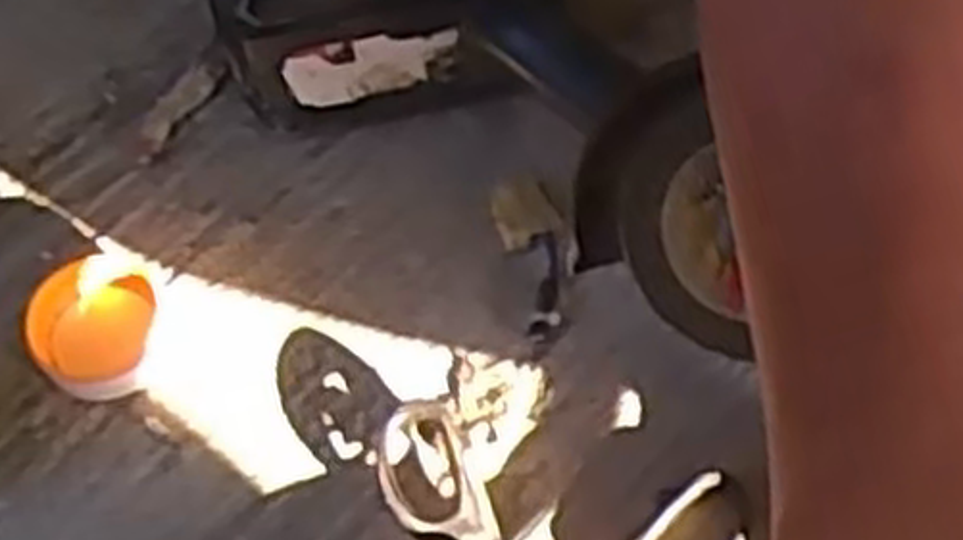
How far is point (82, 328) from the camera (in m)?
0.506
